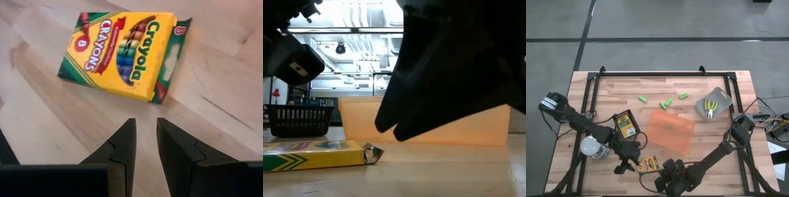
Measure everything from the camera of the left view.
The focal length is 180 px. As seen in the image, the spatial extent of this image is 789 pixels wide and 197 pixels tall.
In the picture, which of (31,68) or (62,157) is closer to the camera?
(62,157)

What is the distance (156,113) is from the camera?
0.436ft

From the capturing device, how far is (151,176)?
12.4 cm

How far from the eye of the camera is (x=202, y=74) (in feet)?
0.412

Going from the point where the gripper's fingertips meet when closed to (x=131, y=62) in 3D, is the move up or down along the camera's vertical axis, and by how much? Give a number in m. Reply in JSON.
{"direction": "up", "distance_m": 0.047}

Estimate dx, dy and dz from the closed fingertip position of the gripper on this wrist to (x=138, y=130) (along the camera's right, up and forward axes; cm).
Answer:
(-0.6, -0.6, 2.7)

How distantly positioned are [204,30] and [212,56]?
0.073 ft

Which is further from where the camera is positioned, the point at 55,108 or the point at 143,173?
the point at 55,108

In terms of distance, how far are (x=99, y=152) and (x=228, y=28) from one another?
0.399ft

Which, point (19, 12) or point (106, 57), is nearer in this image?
point (106, 57)

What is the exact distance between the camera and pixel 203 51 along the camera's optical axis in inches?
5.10

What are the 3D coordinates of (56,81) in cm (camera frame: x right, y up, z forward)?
(-7.8, 1.7, 18.7)

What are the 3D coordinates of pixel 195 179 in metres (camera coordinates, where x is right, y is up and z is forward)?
(0.022, -0.028, 0.062)

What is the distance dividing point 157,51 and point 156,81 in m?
0.023

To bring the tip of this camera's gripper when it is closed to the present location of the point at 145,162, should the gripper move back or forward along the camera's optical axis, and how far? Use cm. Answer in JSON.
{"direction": "forward", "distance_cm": 1.9}

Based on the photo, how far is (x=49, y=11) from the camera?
224 millimetres

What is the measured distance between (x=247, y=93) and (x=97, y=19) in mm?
140

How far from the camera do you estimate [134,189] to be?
0.127 metres

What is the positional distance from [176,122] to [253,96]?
0.163 feet

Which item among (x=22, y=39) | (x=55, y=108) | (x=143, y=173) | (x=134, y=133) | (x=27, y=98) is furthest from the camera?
(x=22, y=39)

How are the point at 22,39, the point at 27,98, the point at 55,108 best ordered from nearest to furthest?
the point at 55,108
the point at 27,98
the point at 22,39

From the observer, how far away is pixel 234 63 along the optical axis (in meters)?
0.119

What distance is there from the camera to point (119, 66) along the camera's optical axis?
0.146 metres

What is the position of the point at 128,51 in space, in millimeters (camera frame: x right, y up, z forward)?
(-2, 38, 146)

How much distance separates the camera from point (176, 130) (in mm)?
89

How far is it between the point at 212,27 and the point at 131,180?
0.387 ft

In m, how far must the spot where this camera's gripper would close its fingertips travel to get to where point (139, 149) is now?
0.030
